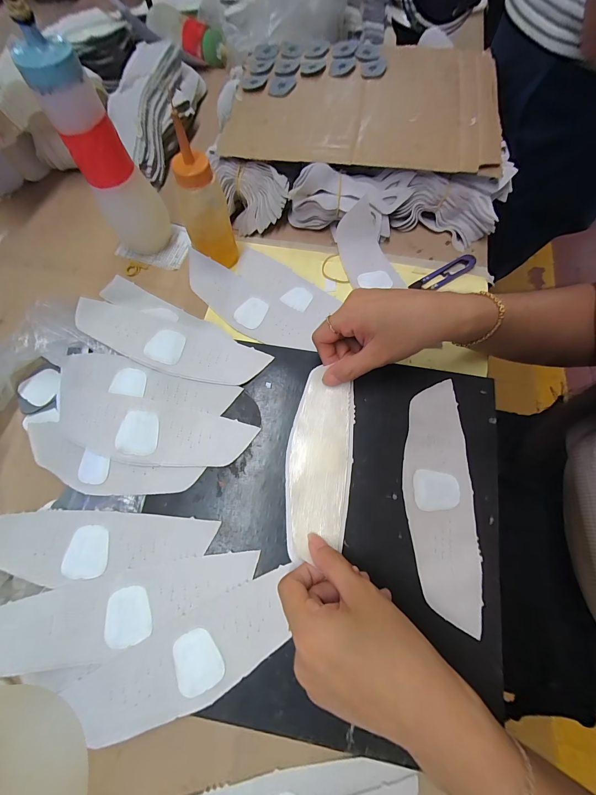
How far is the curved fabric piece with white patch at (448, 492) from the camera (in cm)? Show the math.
Edges: (437, 383), (476, 639)
Physical span ≈ 22.3 cm
Apparent span = √((476 - 437)² + (639 - 383)²) = 259 px
Focal length ≈ 310 px
Distance from the camera = focal length · physical span / apparent span = 310 · 22.3 / 259 = 26.7 cm
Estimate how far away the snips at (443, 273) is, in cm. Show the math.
Edges: (413, 289), (474, 255)
Physical span ≈ 8.2 cm
Apparent span = √((474 - 413)² + (289 - 255)²) = 70 px
Distance from the camera = focal length · physical span / apparent span = 310 · 8.2 / 70 = 36.3 cm
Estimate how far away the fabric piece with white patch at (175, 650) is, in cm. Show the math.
Edges: (24, 680), (291, 565)
Physical span ≈ 21.1 cm
Apparent span = √((291 - 24)² + (680 - 565)²) = 291 px
Distance from the camera = focal length · physical span / apparent span = 310 · 21.1 / 291 = 22.5 cm
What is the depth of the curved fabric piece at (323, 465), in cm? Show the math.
Edges: (324, 367), (305, 561)
Physical span ≈ 17.1 cm
Apparent span = √((324 - 305)² + (561 - 367)²) = 195 px
Distance from the camera = focal length · physical span / apparent span = 310 · 17.1 / 195 = 27.2 cm
